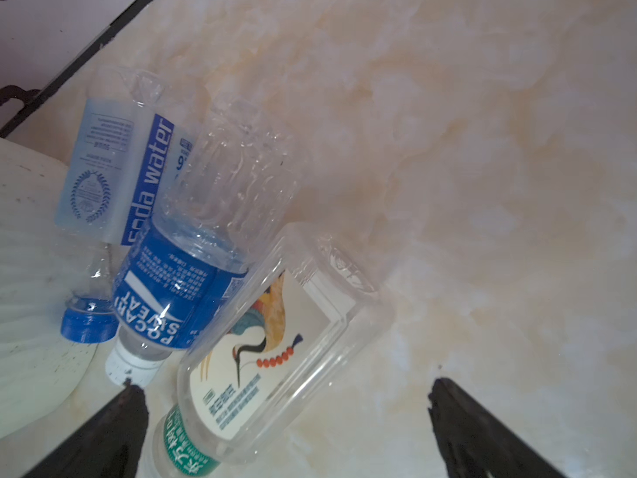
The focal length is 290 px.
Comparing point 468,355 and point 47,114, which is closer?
point 468,355

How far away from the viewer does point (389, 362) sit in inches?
6.63

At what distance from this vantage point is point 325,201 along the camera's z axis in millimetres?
183

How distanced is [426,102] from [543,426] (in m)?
0.163

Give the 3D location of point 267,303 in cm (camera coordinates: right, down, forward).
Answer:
(-2.1, 2.4, 11.8)

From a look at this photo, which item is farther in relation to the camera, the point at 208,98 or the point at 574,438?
the point at 208,98

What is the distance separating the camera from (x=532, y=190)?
0.524 ft

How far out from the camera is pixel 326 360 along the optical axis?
0.386ft

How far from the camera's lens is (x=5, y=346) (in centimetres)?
15.0

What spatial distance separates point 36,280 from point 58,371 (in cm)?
6.9

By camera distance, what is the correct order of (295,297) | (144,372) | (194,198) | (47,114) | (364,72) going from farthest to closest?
(47,114) > (364,72) > (144,372) > (194,198) > (295,297)

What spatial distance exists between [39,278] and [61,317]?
1.17 inches

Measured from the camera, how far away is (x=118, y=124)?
0.155m

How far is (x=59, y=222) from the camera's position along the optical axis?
160mm

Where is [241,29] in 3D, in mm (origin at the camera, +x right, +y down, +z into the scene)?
(-57, -145, 206)

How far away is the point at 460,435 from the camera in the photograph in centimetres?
8.6

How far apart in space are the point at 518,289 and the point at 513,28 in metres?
0.130

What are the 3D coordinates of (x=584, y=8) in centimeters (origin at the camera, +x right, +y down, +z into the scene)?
(13.3, -11.0, 16.0)

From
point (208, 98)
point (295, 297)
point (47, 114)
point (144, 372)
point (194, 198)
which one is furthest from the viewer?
point (47, 114)

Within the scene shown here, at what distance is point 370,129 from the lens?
180 millimetres

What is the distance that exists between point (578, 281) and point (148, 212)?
0.231 metres

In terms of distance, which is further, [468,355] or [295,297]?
[468,355]

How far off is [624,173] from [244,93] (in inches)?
8.38
